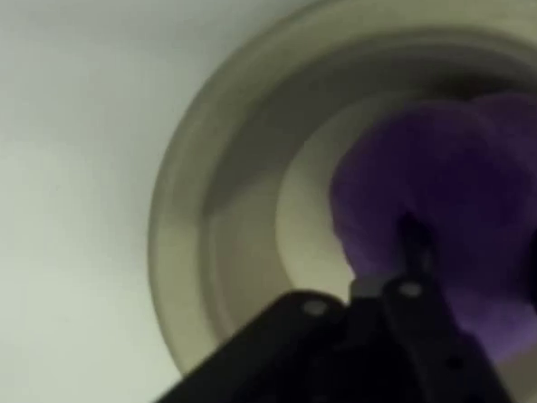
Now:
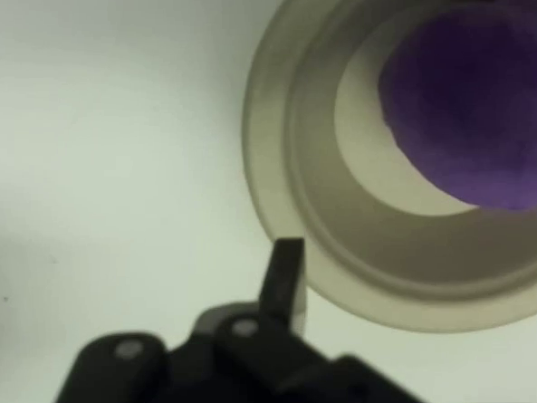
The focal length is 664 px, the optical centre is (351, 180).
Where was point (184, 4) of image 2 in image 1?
[104, 69]
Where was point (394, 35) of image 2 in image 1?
[352, 126]
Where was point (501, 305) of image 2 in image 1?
out of view
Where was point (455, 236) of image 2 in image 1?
hidden
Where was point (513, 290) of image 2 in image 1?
out of view
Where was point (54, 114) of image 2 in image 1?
out of view
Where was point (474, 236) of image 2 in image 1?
hidden
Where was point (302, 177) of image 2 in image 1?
[220, 290]
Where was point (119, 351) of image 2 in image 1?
on the gripper
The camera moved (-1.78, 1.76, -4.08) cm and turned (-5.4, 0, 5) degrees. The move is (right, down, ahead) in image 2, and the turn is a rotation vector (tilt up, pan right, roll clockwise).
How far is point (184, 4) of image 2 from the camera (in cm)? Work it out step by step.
Match in image 1: (104, 69)
Lens distortion: small
Corrected for the turn = (104, 69) rotated by (5.4, 0, -5) degrees = (88, 26)
Disparity in x = 88 − 184 = -96 px
Pixels from centre = 88 − 351 = -263 px
Depth = (focal length × move right − pixels from centre × move ahead) / disparity = (664 × (-1.78) − (-263) × (-4.08)) / (-96) = (-1181.92 − 1073.04) / (-96) = -2254.96 / (-96) = 23.5 cm
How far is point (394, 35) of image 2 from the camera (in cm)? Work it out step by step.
Match in image 1: (352, 126)
Lens distortion: small
Corrected for the turn = (352, 126) rotated by (5.4, 0, -5) degrees = (344, 63)
Disparity in x = 344 − 394 = -50 px
Pixels from centre = 344 − 351 = -7 px
Depth = (focal length × move right − pixels from centre × move ahead) / disparity = (664 × (-1.78) − (-7) × (-4.08)) / (-50) = (-1181.92 − 28.56) / (-50) = -1210.48 / (-50) = 24.2 cm
